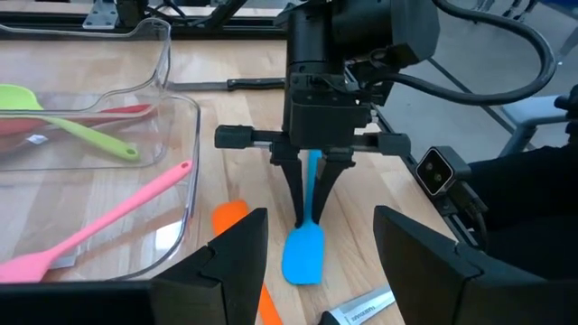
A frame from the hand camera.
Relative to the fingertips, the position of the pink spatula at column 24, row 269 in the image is lower.
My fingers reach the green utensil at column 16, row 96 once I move 34.6 cm to the left, 1.5 cm up and 26.3 cm forward.
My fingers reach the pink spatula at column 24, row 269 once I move 22.6 cm to the left, 10.4 cm down and 9.4 cm forward.
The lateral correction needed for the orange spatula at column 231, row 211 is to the left.
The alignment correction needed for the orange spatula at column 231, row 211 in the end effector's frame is 7.4 cm to the left and 9.6 cm down.
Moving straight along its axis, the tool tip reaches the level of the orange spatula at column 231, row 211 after 17.8 cm.
